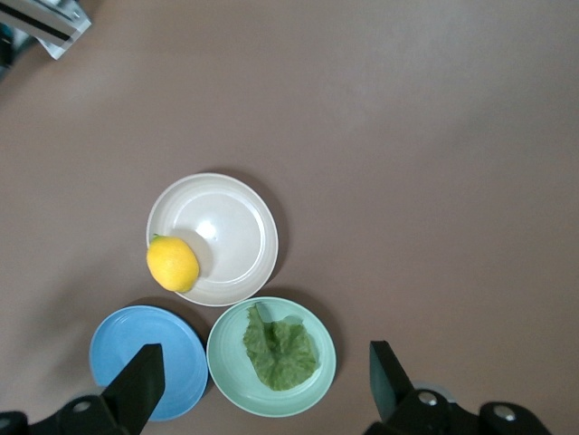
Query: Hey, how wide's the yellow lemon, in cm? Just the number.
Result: 7.0
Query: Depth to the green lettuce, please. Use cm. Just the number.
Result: 53.4
